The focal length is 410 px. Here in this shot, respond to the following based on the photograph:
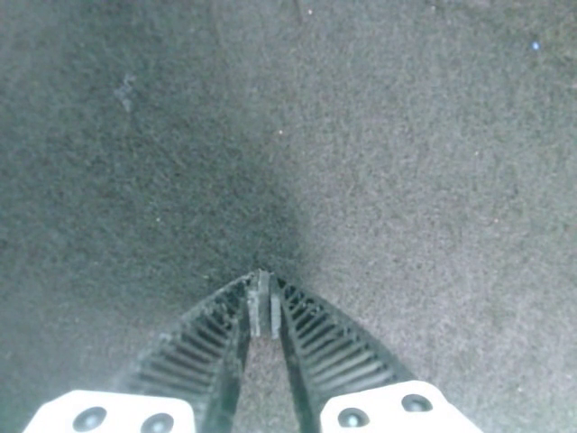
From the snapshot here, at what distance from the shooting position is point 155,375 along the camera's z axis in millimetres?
88

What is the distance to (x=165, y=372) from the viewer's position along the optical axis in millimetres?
90

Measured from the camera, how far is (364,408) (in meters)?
0.077

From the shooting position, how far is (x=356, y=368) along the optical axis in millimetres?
92

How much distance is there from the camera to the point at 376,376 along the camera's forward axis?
90mm

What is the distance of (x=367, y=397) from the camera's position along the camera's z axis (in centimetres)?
8.0

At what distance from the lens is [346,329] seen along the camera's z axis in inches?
4.03

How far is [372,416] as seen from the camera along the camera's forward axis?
0.251 ft
